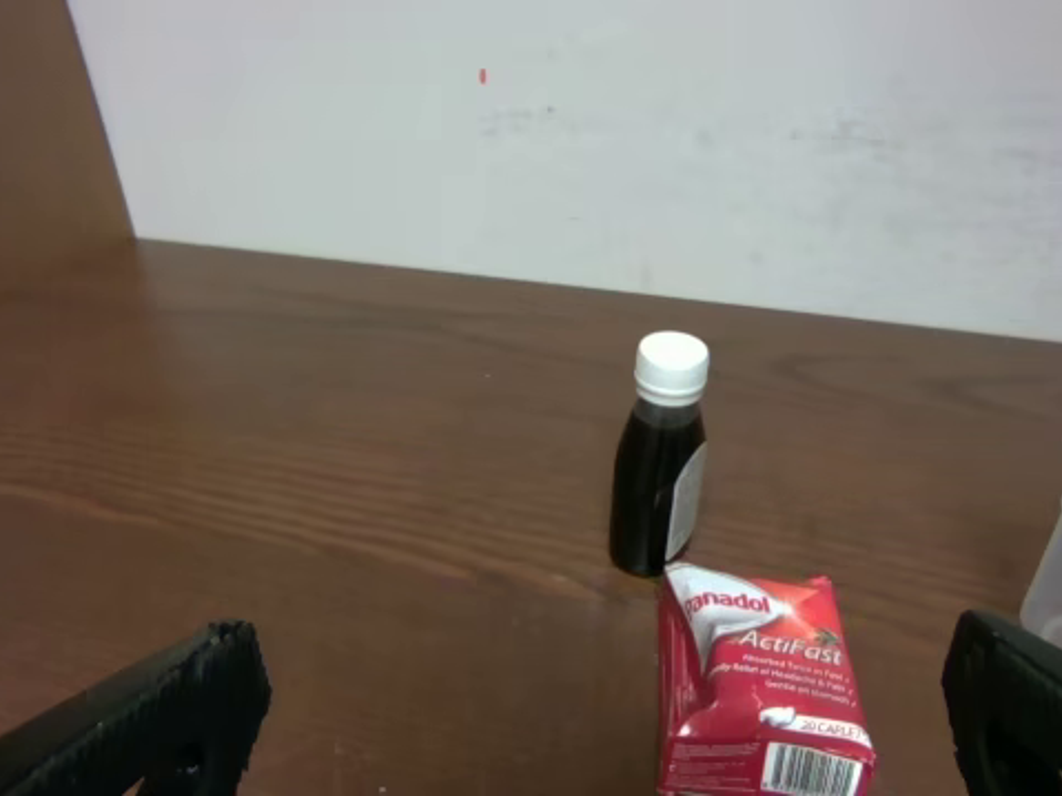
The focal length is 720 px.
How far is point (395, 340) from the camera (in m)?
0.535
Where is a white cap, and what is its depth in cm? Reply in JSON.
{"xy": [675, 355], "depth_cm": 29.5}
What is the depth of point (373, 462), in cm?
40.9
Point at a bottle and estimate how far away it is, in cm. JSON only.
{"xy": [659, 464], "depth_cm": 31.1}
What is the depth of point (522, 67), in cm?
55.1
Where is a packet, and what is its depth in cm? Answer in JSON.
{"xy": [763, 717], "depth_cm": 23.7}
